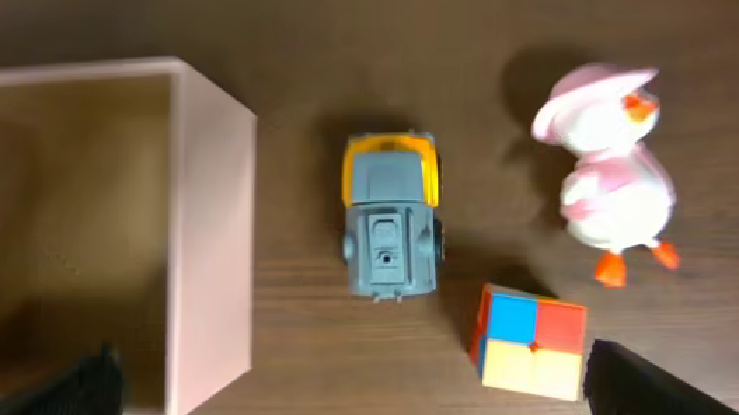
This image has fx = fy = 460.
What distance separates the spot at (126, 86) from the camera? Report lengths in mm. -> approx. 261 mm
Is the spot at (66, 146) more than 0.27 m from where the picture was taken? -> yep
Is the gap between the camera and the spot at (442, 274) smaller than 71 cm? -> yep
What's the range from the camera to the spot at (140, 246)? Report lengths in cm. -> approx. 33.6 cm
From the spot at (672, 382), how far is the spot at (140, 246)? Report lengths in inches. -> approx. 13.5 in
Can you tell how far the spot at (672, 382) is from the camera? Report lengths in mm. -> approx. 76 mm
